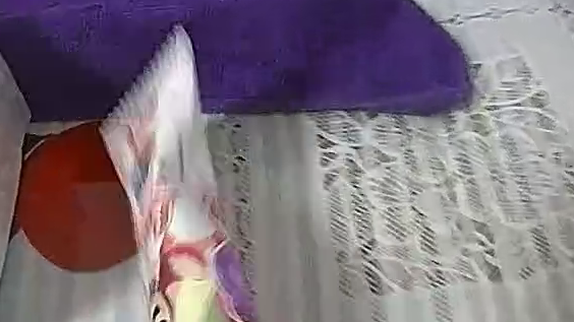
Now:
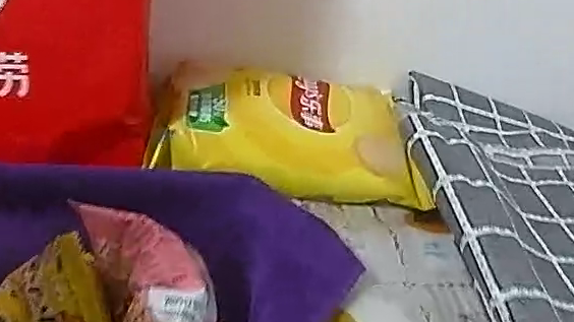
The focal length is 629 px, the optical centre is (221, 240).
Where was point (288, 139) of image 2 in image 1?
out of view
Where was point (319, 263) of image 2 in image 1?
out of view
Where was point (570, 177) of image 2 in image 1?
out of view
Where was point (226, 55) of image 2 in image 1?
out of view
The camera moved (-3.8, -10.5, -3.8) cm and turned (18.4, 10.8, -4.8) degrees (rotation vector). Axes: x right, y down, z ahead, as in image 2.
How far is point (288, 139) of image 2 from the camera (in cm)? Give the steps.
Same point in image 1: out of view, so can't triangulate
Depth by eye: about 39.4 cm
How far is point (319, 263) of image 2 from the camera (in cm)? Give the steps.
Same point in image 1: out of view, so can't triangulate
Depth by eye: about 32.8 cm
